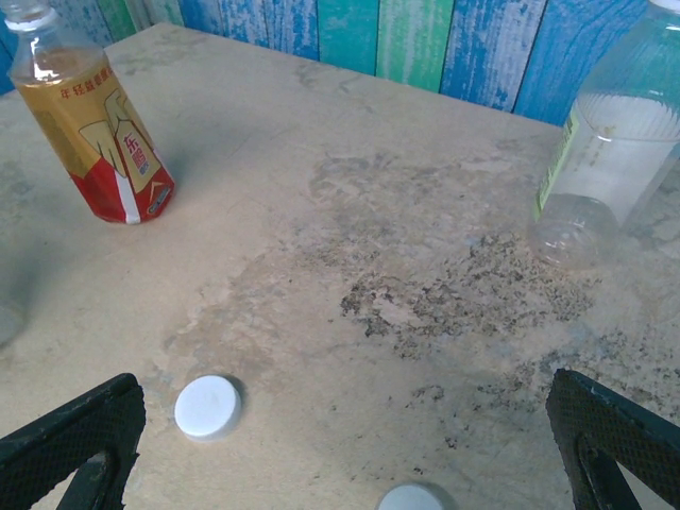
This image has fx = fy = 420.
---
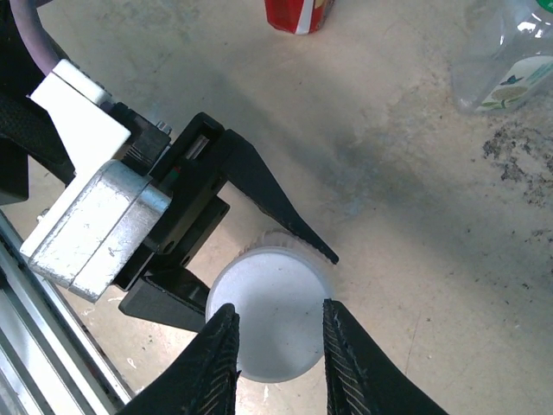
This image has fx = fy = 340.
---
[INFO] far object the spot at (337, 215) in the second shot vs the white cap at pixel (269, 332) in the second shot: The spot at (337, 215) in the second shot.
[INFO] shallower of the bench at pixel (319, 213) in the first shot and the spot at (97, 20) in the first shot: The bench at pixel (319, 213) in the first shot.
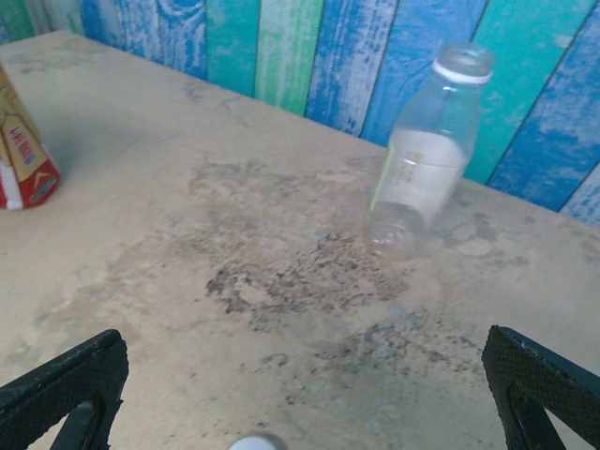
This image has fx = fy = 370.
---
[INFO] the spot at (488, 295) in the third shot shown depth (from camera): 35.8 centimeters.
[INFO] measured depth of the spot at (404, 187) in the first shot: 40.2 centimeters.
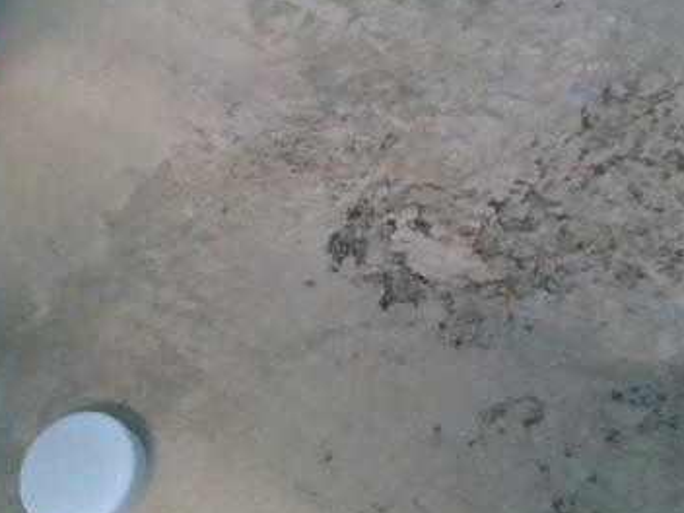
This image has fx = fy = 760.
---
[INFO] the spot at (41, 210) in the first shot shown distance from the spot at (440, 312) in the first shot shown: 38.9 centimeters.
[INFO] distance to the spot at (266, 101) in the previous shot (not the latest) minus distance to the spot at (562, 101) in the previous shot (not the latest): 18.3 centimeters.
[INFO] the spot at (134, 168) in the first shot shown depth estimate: 34.8 centimeters.
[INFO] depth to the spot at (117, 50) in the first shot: 64.2 centimeters.
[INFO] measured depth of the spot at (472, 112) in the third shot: 27.3 centimeters.
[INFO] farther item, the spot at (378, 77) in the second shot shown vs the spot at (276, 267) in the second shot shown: The spot at (378, 77) in the second shot shown.
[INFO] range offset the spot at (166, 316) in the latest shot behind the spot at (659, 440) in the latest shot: 4.0 centimeters.
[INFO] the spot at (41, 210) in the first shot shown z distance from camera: 40.5 centimeters.
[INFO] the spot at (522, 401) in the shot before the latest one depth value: 8.2 centimeters.
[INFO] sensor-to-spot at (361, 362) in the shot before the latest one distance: 29.4 centimeters.
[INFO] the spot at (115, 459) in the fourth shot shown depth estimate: 24.6 centimeters.
